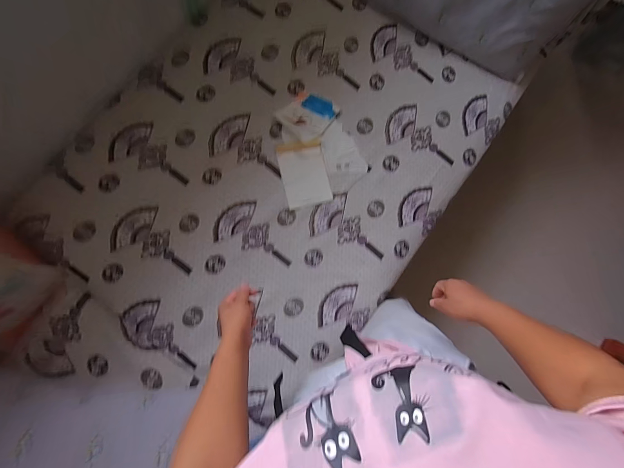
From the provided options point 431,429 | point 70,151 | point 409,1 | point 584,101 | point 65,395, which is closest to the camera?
point 431,429

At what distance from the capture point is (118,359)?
0.76 meters

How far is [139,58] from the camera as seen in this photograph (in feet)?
2.82

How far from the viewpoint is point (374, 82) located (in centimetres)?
92.0

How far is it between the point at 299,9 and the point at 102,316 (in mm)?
1034

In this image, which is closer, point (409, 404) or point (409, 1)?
point (409, 404)

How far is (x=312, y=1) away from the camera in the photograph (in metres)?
0.94

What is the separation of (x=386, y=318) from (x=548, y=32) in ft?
3.01

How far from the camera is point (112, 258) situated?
0.78 m

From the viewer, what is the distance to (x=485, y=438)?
17.9 cm

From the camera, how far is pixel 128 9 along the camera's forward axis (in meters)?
0.77

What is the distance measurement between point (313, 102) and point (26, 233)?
32.90 inches

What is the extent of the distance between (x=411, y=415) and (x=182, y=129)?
34.09 inches

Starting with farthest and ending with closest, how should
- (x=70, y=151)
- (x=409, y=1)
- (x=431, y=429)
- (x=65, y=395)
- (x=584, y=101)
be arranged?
(x=584, y=101)
(x=409, y=1)
(x=70, y=151)
(x=65, y=395)
(x=431, y=429)

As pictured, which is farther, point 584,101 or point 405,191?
point 584,101

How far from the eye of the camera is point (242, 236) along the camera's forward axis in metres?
0.82

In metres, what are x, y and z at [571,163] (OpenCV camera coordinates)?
(1.238, -0.336, 1.451)

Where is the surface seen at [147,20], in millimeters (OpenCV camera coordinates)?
(-439, -569, 809)

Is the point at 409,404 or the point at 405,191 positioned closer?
the point at 409,404

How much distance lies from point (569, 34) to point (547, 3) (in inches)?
13.91

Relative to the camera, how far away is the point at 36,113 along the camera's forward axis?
776 mm

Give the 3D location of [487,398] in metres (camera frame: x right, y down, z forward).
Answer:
(0.113, 0.105, 0.195)

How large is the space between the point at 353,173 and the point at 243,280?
1.392 ft
